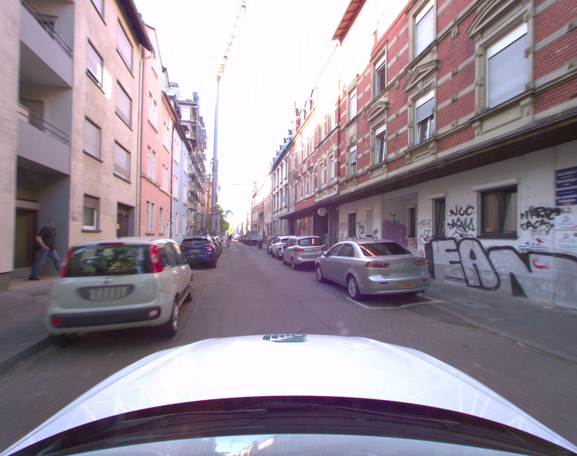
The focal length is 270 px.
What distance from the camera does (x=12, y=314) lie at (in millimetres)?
4627

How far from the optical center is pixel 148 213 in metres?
16.7

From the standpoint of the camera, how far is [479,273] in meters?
7.67

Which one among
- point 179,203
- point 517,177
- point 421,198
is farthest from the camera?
point 179,203

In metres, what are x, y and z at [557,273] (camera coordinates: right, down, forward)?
(5.75, 0.96, 5.92)

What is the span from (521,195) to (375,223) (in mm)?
6586

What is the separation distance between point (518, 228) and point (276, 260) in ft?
40.4

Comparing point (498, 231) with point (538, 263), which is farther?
point (498, 231)

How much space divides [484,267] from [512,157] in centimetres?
288

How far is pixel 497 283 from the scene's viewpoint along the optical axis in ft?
23.5

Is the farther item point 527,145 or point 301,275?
point 301,275

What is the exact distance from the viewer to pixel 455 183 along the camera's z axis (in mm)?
8616

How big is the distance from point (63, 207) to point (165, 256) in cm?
694

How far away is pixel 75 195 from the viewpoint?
880 centimetres

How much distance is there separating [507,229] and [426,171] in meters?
2.64

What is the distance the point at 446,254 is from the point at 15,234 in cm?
1202

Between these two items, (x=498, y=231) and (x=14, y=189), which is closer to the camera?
(x=14, y=189)

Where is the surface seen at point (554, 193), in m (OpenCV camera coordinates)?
(5.75, -0.72, 6.02)

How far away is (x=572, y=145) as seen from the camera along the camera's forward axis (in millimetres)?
5761

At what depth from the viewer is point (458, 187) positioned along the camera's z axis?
27.9ft

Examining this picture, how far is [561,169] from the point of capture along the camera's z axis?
592 cm

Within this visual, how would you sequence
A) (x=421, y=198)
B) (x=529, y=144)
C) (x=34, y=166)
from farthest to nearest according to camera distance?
(x=421, y=198) > (x=34, y=166) > (x=529, y=144)

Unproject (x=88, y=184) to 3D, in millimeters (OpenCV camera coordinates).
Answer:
(-7329, -1572, 9616)
